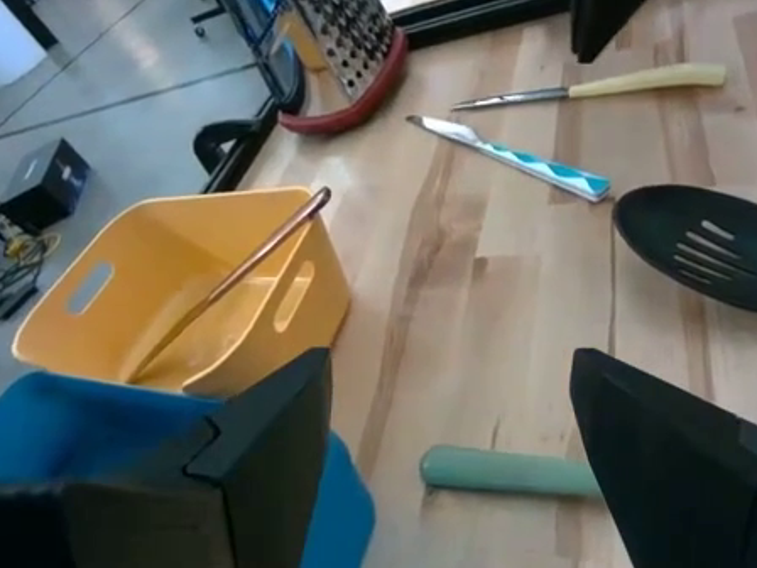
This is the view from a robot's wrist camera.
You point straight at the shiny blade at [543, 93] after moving 10.4 centimetres right and 4.3 centimetres up.
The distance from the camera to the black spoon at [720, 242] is 28.5 centimetres.
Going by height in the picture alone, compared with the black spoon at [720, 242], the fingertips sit lower.
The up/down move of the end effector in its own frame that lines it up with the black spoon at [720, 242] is 2.6 centimetres down.
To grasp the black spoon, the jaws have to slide right.
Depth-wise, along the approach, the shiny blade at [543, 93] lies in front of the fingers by 38.0 centimetres.
